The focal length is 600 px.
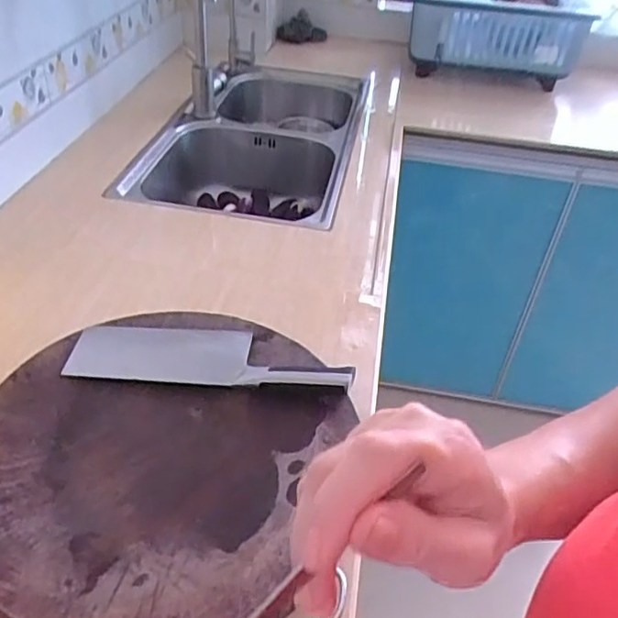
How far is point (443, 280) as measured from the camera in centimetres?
141.4

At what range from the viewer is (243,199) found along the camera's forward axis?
1190mm

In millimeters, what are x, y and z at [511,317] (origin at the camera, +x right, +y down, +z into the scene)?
(507, 22, 1504)

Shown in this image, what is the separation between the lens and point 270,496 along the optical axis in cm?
51.7

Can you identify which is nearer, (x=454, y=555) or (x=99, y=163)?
(x=454, y=555)

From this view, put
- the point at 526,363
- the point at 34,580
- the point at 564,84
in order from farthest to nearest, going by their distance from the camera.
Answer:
the point at 526,363 → the point at 564,84 → the point at 34,580

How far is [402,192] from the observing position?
124.1 centimetres

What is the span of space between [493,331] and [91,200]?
1.030m

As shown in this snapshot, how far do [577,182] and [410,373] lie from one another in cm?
63.3

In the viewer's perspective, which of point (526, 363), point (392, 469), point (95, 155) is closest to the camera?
point (392, 469)

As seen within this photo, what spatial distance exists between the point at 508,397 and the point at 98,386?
4.280ft

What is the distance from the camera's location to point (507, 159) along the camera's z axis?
1.251 metres

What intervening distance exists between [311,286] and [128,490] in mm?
370

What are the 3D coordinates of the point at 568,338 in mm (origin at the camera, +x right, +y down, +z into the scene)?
(668, 77, 1546)

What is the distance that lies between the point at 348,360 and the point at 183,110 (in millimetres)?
788

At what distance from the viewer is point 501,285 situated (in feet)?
4.736

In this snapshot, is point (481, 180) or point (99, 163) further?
point (481, 180)

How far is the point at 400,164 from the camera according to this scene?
125.1cm

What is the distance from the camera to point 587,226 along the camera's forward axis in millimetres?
1314

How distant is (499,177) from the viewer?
1259 mm

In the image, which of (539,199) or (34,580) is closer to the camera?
(34,580)

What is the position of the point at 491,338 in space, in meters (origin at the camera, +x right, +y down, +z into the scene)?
(0.468, 0.077, 1.543)

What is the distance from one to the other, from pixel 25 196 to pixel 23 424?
46.4cm
